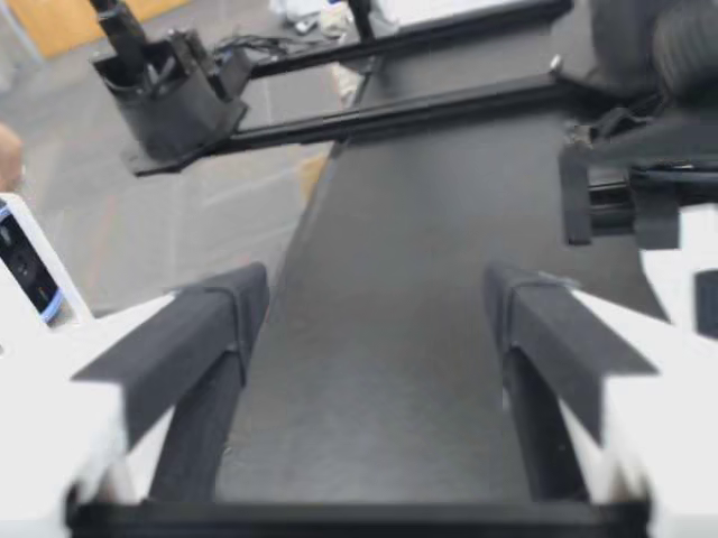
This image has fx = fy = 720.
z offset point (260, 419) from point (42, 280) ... 13.3 centimeters.
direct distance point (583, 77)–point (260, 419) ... 39.5 centimeters.
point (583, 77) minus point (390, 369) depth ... 13.1 centimeters.
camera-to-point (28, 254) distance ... 34.4 centimeters.
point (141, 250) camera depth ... 207.7 centimeters.
